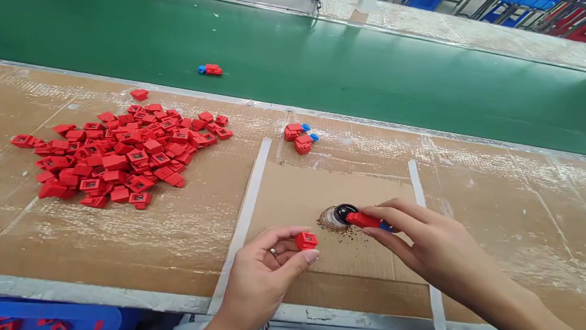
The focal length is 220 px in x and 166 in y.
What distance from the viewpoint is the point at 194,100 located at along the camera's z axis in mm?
414

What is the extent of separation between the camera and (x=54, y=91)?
368 mm

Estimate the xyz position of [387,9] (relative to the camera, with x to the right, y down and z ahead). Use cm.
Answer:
(40.6, -88.5, 93.8)

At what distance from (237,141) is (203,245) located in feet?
0.697

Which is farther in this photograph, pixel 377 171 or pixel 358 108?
pixel 358 108

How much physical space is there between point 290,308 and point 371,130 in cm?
40.3

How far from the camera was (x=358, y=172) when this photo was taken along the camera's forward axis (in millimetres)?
386

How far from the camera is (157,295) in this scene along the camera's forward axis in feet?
0.806

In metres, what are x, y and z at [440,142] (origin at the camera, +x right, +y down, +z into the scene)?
(0.312, -0.064, 0.489)

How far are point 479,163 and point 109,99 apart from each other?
73.1 cm

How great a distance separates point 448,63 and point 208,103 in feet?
2.590

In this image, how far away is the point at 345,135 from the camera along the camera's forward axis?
0.436 m

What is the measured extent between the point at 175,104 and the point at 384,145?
16.16 inches

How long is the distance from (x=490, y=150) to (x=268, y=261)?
1.809ft

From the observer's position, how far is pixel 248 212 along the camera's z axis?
311 millimetres

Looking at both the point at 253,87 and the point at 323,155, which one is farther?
the point at 253,87

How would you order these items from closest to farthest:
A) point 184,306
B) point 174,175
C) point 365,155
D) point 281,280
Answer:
point 281,280 < point 184,306 < point 174,175 < point 365,155

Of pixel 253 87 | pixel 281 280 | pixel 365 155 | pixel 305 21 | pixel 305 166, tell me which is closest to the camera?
pixel 281 280

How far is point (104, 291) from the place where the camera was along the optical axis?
9.39 inches

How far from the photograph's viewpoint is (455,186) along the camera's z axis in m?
0.420

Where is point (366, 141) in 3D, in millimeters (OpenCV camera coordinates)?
(141, -60, 438)

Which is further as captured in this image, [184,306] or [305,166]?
[305,166]

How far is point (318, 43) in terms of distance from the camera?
67.6cm
